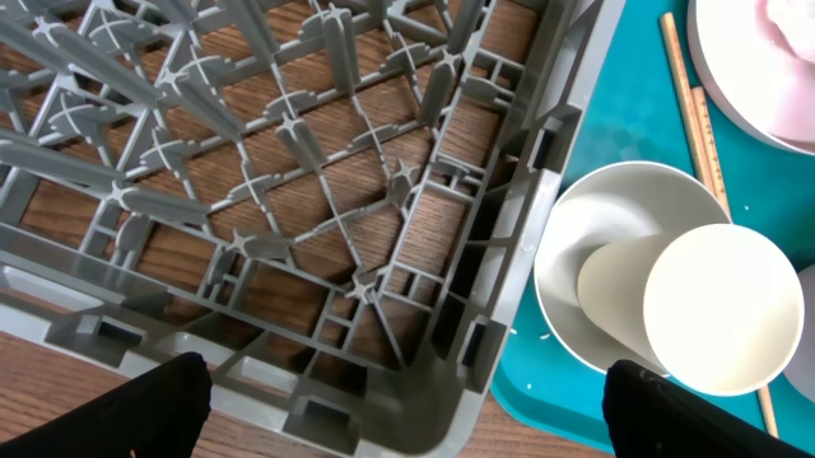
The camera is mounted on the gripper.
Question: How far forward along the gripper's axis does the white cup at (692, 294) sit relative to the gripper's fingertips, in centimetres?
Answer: 8.1cm

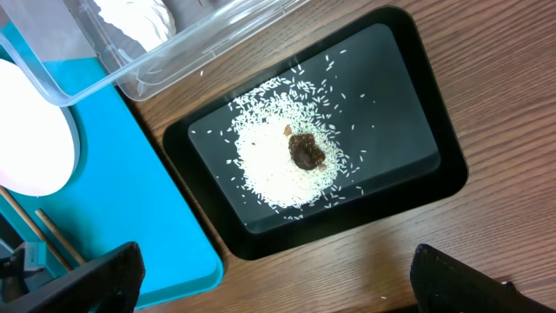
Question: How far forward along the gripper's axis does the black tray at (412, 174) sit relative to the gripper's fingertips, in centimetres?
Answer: 20.1cm

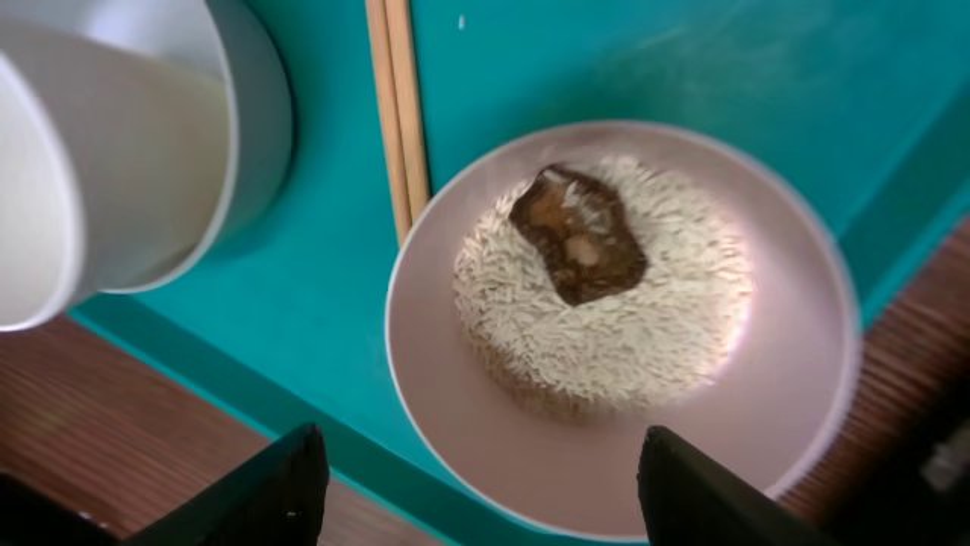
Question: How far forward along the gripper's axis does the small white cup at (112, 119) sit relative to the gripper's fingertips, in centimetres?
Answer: 4.8cm

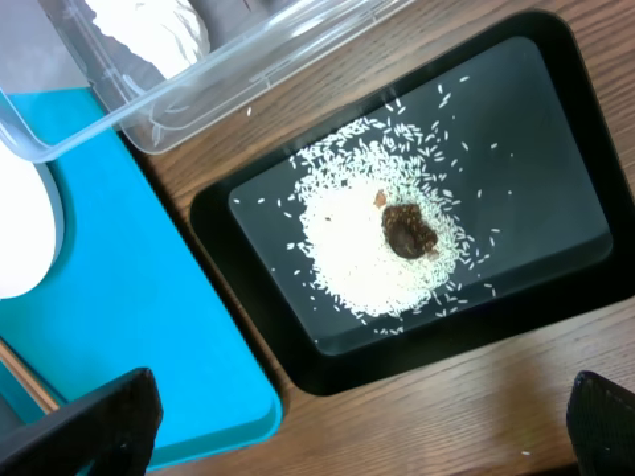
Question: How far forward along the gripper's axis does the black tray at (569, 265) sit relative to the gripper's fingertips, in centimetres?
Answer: 20.2cm

